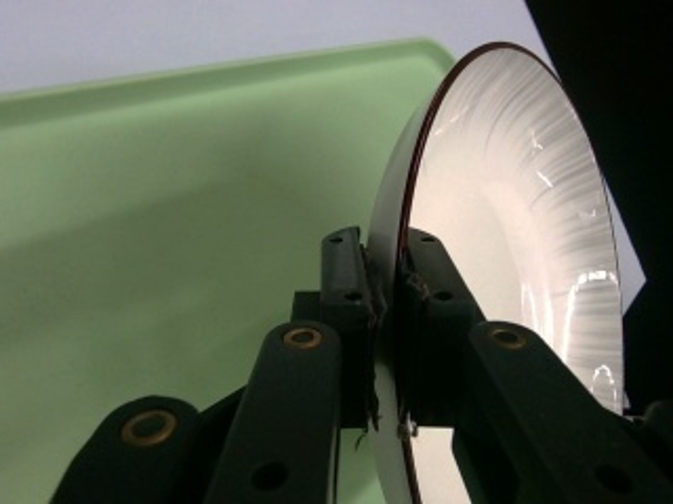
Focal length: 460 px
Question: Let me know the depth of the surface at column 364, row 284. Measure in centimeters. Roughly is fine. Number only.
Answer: 9

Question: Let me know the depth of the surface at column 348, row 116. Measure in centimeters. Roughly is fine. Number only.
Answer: 28

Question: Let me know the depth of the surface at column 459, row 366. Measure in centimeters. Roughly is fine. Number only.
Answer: 8

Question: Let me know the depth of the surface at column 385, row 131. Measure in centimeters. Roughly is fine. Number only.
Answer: 29

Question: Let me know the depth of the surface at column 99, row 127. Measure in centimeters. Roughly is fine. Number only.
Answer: 19

